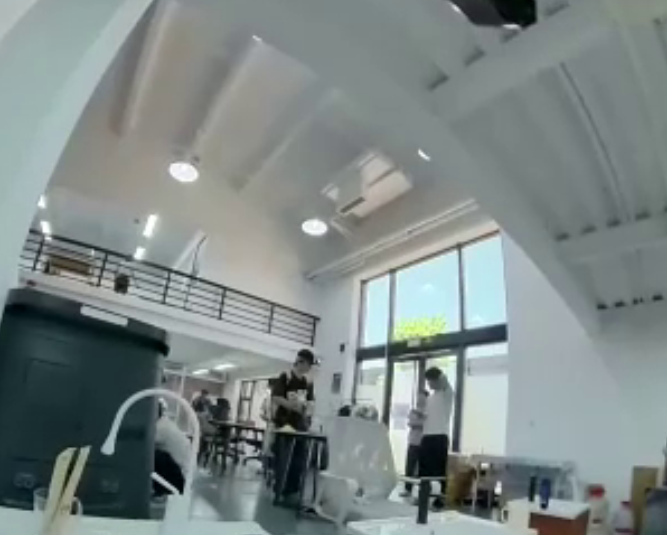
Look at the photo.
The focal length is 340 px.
The spot at [379, 401] vs the spot at [90, 231], which is nearer the lens? Tell me briefly.
=> The nearer one is the spot at [90, 231].
Could you estimate how far the spot at [412, 368] is from the camera? Tell me briefly.
=> 5.89 metres or so.
I'd like to know the distance between the spot at [379, 401] and the spot at [412, 368]. Tell me briefly.
=> I get 0.90 metres.
How far from the camera would you say the spot at [459, 323] is? Tell me briefly.
=> It's about 5.60 metres away.
Between the spot at [269, 207] and the spot at [439, 518], which is at greater depth? Tell me briefly.
=> The spot at [269, 207], I'd say.
So how far away from us is the spot at [343, 399] in this picture? Tell me briefly.
=> 6.37 metres or so.
Estimate, in the real 3D scene, the distance from the spot at [439, 518] to the spot at [459, 323]. Tell me briefly.
=> It comes to 4.73 metres.
